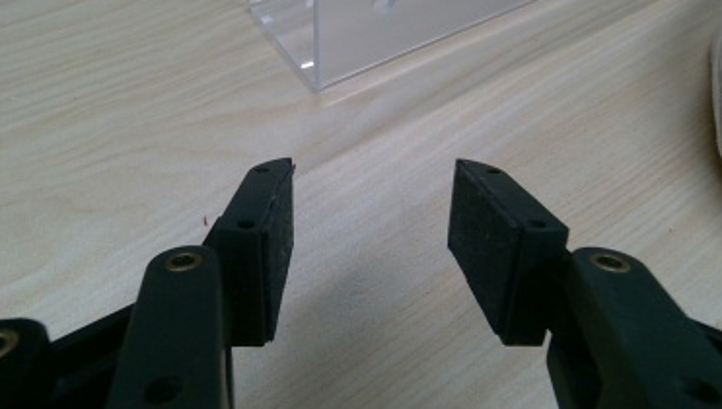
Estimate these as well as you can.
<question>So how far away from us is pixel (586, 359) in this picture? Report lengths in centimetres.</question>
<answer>~7.0 cm</answer>
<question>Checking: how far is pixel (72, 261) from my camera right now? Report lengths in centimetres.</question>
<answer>~12.7 cm</answer>
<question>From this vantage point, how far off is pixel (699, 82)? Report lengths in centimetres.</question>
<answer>~19.5 cm</answer>
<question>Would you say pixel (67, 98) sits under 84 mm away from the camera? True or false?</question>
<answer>False</answer>
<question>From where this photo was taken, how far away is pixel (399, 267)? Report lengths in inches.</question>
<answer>~5.3 in</answer>
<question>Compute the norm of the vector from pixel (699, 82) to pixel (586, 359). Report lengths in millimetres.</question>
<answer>~189 mm</answer>
